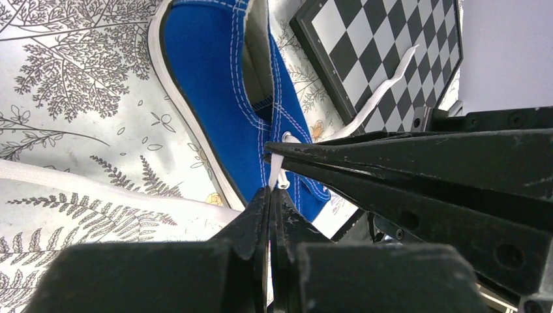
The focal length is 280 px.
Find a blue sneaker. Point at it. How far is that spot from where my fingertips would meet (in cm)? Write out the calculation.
Where the fingertips would meet: at (273, 194), depth ~ 14.9 cm
Blue sneaker: at (220, 68), depth ~ 15.2 cm
Ahead = object depth - fingertip depth = 15.2 - 14.9 = 0.3 cm
Right of the fingertips ~ -2.9 cm
Down from the fingertips ~ -6.8 cm
Total distance = sqrt(ahead**2 + right**2 + down**2) = sqrt(0.3**2 + (-2.9)**2 + (-6.8)**2) = 7.4 cm
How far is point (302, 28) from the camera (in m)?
0.231
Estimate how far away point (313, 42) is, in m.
0.244
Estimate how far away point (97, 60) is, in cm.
15.9
